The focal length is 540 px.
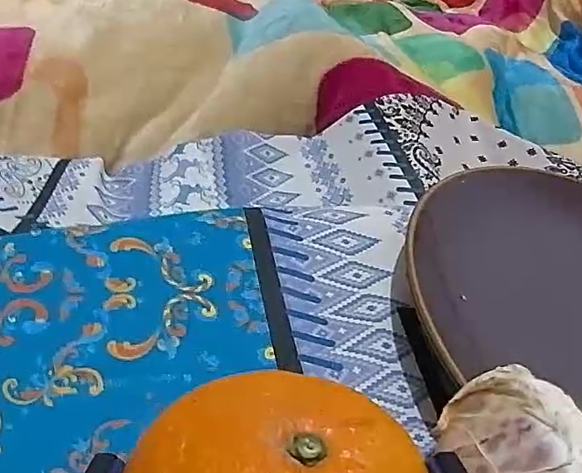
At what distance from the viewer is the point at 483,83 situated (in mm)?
472

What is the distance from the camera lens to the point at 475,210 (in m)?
0.23

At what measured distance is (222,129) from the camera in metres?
0.36

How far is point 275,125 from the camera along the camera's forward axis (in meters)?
0.36

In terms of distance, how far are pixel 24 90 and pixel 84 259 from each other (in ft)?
0.78

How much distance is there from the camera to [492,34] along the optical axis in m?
0.56

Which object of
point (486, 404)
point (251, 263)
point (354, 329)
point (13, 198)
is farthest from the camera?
point (13, 198)

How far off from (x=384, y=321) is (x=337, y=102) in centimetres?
21.5

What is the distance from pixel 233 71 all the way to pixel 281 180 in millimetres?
98

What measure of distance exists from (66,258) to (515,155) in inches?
11.79

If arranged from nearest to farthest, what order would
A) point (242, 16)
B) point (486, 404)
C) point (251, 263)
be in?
point (486, 404), point (251, 263), point (242, 16)

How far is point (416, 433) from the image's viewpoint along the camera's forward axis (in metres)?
0.15

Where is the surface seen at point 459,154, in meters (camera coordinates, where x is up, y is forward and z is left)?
(0.058, 0.353, -0.114)

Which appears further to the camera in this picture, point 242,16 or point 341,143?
point 242,16

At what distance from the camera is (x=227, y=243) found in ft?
0.67

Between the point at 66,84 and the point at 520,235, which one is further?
the point at 66,84

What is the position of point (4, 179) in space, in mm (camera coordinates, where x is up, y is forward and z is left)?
(39, 285, 167)

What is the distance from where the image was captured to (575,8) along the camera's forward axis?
2.139 feet

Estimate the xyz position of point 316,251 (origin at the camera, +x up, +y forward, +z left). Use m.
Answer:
(-0.006, 0.207, -0.010)

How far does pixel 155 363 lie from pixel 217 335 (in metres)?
0.02

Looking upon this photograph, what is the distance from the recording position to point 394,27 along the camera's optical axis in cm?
54.8

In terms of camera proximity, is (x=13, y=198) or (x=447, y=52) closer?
(x=13, y=198)

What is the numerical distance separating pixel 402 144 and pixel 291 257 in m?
0.16
